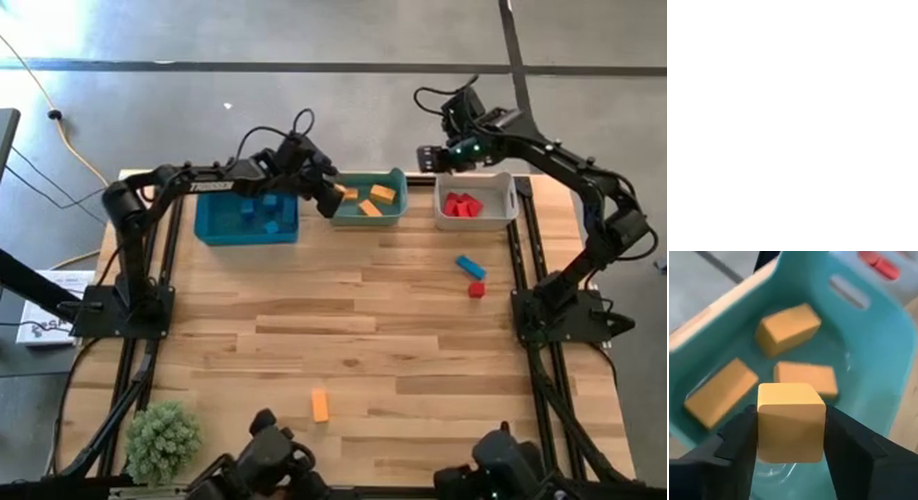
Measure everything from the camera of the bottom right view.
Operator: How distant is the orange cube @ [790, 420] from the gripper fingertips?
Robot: 15 millimetres
